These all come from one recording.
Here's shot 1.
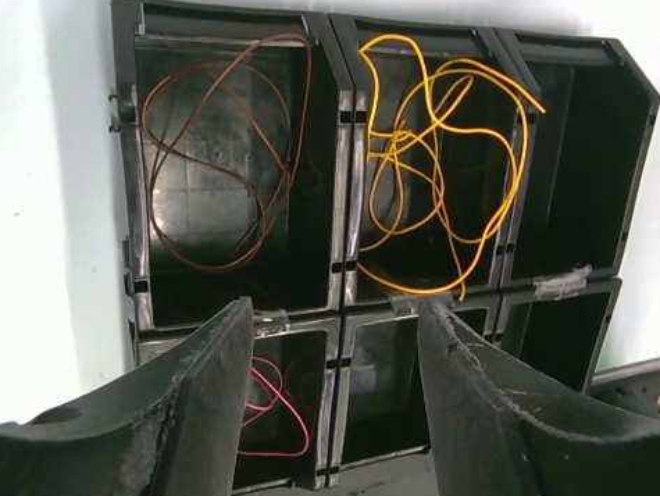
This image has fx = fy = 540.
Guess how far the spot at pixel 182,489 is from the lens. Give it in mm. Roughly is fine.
Roughly 86mm.
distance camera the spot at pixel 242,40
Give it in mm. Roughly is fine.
296mm or so.
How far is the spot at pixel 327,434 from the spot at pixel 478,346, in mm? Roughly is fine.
It comes to 284mm.
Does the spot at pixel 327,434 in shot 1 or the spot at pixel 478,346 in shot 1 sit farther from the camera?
The spot at pixel 327,434 in shot 1 sits farther back.
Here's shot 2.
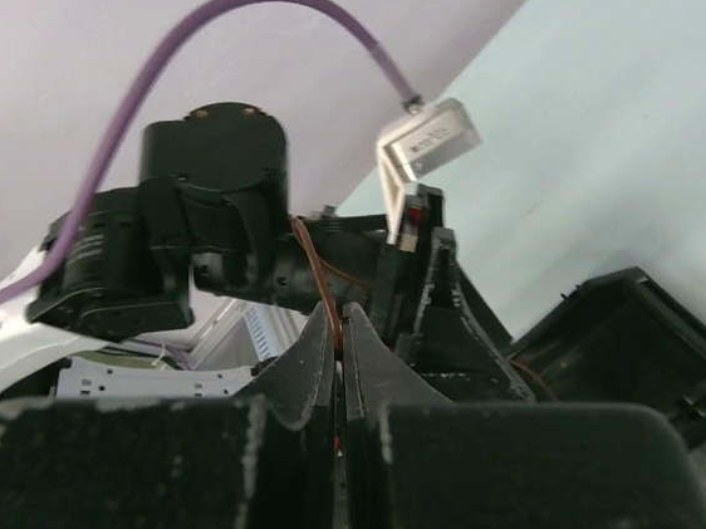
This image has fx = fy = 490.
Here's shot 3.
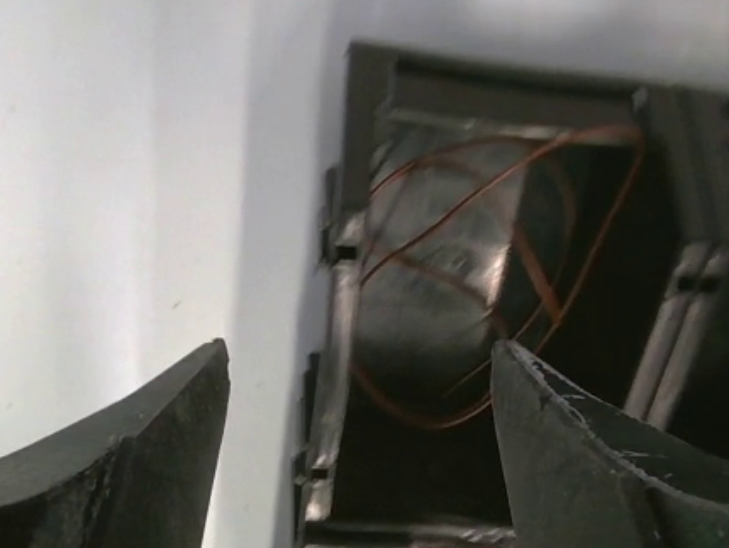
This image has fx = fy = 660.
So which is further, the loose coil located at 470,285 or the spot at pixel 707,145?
The more distant is the loose coil located at 470,285.
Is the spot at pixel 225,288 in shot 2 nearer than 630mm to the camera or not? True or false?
true
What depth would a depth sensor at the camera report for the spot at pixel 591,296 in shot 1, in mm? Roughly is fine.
Roughly 440mm from the viewpoint.
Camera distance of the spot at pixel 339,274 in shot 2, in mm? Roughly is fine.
I'd say 267mm.
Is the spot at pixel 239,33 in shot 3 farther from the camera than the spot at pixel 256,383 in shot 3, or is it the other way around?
The spot at pixel 256,383 in shot 3 is the more distant one.
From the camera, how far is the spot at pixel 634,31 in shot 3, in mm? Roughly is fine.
Estimated at 259mm.
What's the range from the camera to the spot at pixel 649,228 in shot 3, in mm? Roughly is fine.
About 230mm.
